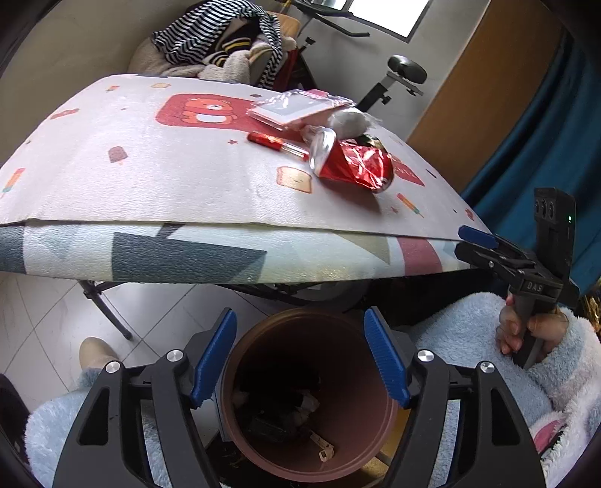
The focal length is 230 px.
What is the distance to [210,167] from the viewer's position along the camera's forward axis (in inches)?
8.15

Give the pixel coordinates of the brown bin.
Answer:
(375, 447)

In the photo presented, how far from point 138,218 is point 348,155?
22.7cm

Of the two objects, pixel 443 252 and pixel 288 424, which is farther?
pixel 288 424

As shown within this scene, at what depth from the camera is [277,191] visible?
0.716 ft

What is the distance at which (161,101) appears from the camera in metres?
0.282

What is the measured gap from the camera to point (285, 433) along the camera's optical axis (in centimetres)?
34.3

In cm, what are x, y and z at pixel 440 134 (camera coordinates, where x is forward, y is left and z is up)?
(63.4, -50.7, 40.9)

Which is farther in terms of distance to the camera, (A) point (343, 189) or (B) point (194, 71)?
(B) point (194, 71)

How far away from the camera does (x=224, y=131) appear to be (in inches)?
10.48

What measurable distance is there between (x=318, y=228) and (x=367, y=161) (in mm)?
118

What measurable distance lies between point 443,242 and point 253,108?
36.5 centimetres

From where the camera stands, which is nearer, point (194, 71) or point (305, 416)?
point (305, 416)

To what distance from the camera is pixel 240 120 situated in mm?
304

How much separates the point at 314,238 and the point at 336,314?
0.604 feet

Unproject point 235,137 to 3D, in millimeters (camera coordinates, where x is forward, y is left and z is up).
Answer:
(262, 80, 142)

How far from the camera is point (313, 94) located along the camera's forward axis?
0.341 m

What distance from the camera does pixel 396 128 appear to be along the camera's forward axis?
1.119 meters
